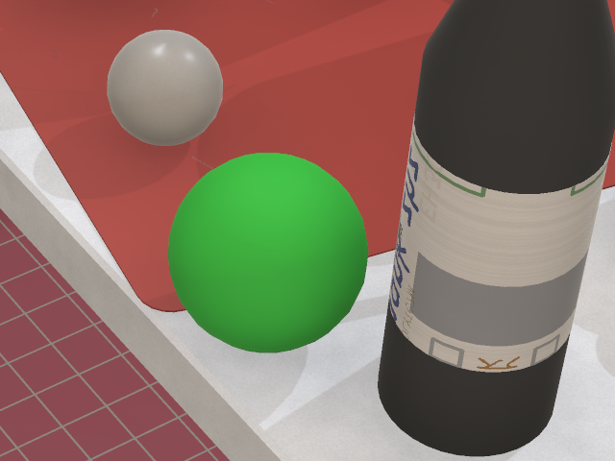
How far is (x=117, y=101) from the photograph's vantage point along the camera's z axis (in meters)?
0.812

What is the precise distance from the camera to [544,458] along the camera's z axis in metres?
0.733

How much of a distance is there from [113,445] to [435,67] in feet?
3.349

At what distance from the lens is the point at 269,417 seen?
73.7cm

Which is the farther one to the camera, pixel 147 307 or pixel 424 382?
pixel 147 307

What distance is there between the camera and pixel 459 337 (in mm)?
696

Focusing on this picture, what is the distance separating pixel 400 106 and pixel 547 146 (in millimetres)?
223

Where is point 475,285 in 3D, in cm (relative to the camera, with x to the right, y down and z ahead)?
(5.1, 1.7, 68.0)

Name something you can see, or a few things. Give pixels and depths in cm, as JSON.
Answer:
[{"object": "ball", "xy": [267, 253], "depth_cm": 71.2}]

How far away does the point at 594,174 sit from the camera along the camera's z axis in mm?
662

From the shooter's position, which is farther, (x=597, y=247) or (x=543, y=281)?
(x=597, y=247)

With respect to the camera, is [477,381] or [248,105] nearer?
[477,381]

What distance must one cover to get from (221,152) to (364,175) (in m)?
0.054

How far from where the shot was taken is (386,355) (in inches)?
28.82

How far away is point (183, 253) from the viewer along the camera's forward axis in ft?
2.382

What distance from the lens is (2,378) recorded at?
1674 millimetres

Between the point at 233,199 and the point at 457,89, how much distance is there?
0.107 metres

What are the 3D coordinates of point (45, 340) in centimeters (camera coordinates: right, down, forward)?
(-20.0, 8.4, 170.7)
